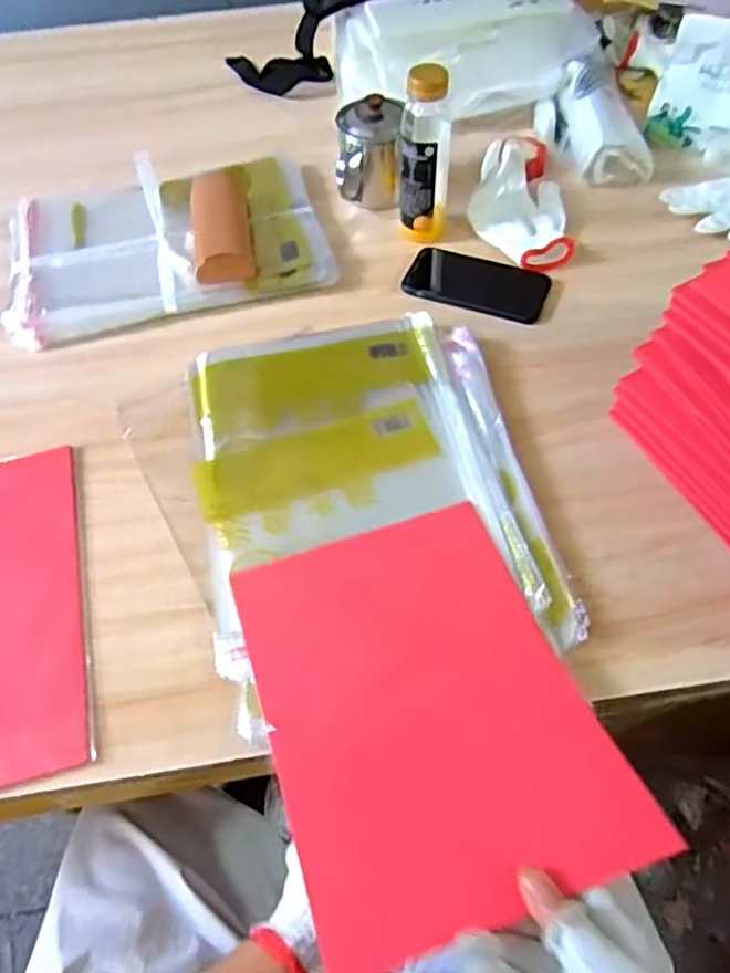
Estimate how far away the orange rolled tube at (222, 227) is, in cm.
79.9
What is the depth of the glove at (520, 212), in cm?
83.4
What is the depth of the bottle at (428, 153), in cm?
75.5
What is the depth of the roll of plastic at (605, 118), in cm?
88.5
